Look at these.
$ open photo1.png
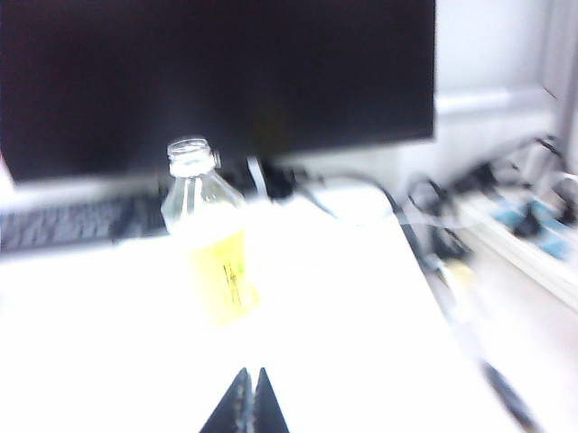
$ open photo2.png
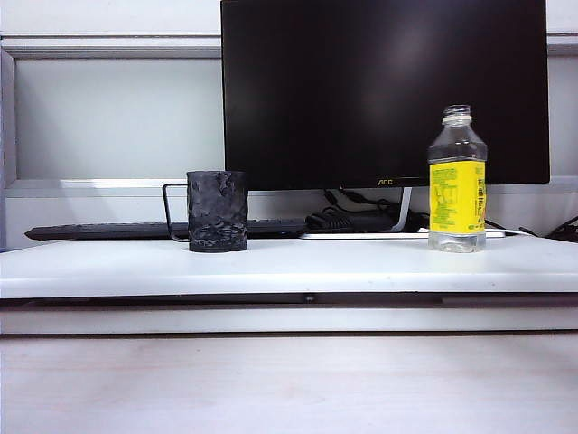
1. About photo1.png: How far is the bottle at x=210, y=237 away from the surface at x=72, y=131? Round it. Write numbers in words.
thirty-two centimetres
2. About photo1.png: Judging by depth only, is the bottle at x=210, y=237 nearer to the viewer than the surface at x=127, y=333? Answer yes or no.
yes
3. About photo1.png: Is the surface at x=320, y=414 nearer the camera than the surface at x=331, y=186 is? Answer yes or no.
yes
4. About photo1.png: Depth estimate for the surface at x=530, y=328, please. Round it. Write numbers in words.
forty centimetres
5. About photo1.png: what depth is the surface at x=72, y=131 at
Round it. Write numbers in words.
fifty-one centimetres
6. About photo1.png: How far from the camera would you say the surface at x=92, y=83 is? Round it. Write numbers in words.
forty-eight centimetres
